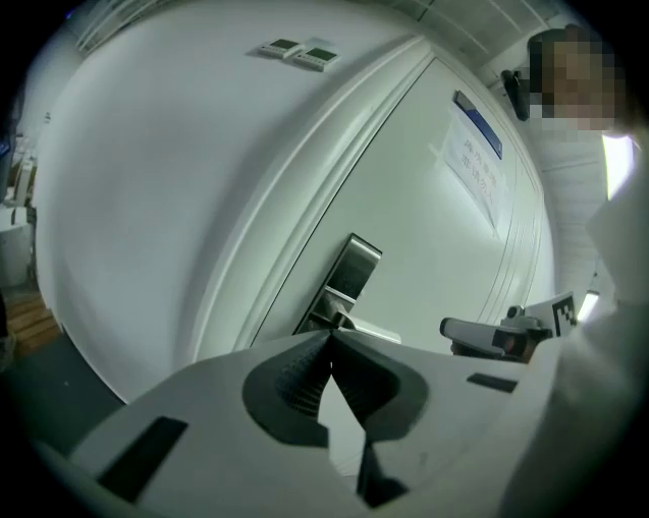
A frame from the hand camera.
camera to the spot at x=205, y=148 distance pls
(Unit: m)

0.207 m

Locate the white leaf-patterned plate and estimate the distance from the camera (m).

This image doesn't seem to have a white leaf-patterned plate in it.

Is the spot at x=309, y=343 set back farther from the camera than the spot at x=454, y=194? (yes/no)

no

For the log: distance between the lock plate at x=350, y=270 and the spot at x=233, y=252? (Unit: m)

0.194 m

